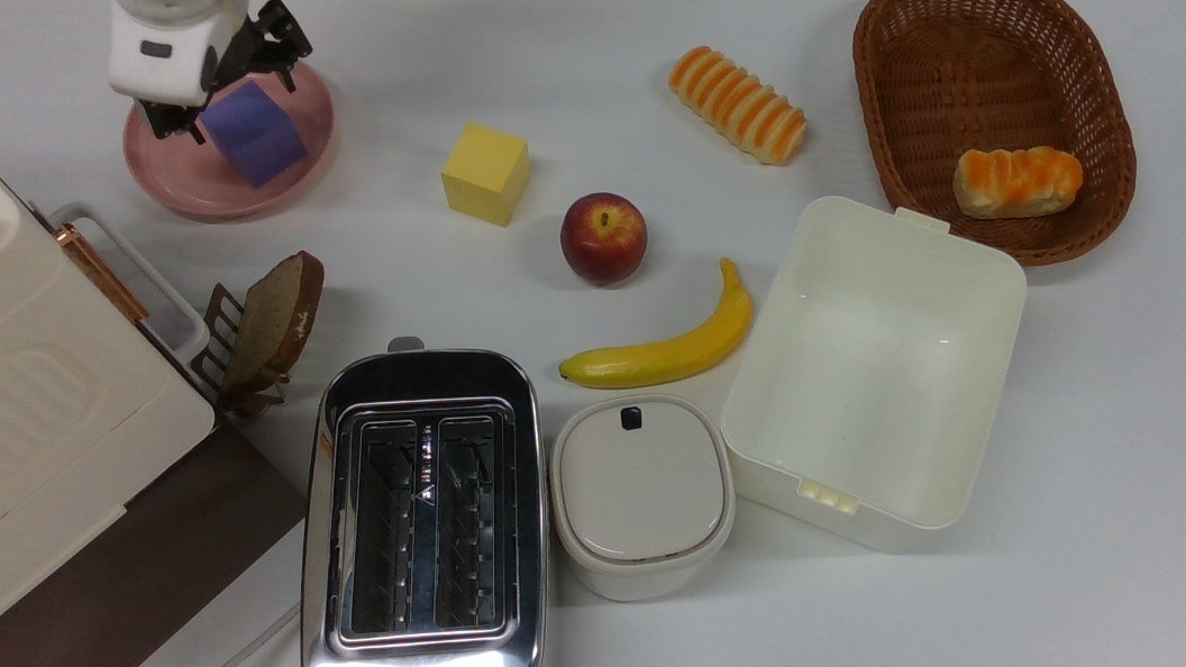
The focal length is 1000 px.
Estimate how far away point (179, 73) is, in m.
0.705
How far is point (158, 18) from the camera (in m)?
0.692
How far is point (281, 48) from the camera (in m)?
0.878
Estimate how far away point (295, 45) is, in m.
0.863
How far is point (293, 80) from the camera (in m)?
0.915
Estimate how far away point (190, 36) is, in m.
0.705
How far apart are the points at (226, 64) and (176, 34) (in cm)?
7.5
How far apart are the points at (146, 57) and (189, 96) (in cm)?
3.7
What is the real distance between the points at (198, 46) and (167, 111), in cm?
16.7
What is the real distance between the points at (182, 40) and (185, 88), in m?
0.033
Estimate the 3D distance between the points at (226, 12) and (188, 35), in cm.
3.3
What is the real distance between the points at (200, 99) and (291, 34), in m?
0.156
